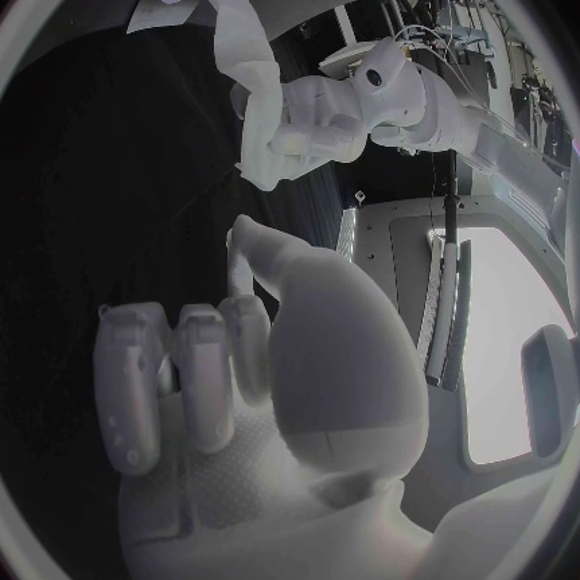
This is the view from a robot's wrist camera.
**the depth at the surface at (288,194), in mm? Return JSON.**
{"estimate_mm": 1160}

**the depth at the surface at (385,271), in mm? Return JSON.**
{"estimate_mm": 1866}

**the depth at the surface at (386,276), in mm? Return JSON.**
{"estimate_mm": 1820}

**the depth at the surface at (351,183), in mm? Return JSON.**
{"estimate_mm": 2602}

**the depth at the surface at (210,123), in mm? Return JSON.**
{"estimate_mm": 580}

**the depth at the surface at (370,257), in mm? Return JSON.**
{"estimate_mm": 2077}

